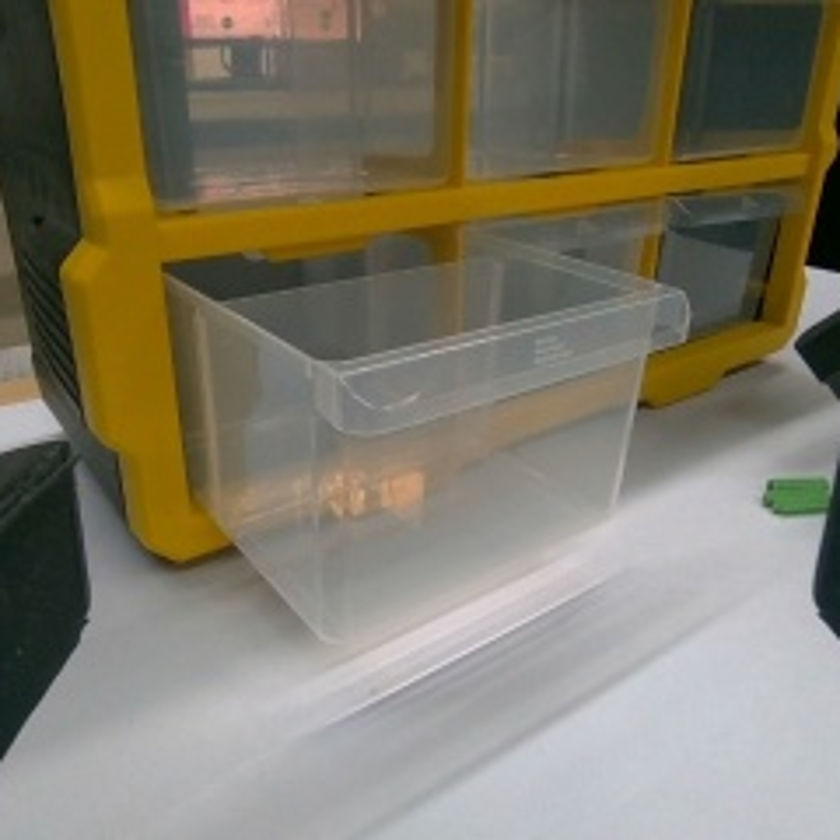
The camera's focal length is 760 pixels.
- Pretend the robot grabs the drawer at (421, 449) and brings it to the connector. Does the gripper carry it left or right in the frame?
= right
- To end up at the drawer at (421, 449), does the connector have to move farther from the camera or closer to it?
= closer
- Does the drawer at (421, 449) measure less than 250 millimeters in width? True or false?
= True
